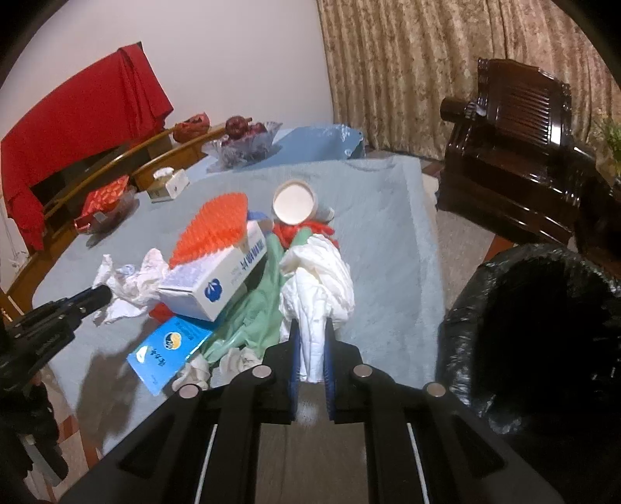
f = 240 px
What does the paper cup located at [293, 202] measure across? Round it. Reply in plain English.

The real width of the paper cup located at [293, 202] is roughly 5 cm.

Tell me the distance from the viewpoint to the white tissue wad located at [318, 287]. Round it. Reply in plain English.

Looking through the camera, the white tissue wad located at [318, 287] is about 13 cm away.

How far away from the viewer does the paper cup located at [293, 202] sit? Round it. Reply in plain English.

The camera is separated from the paper cup located at [293, 202] by 27 cm.

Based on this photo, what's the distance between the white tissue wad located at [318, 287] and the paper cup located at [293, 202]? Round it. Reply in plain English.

From the white tissue wad located at [318, 287] to the paper cup located at [293, 202] it is 16 cm.

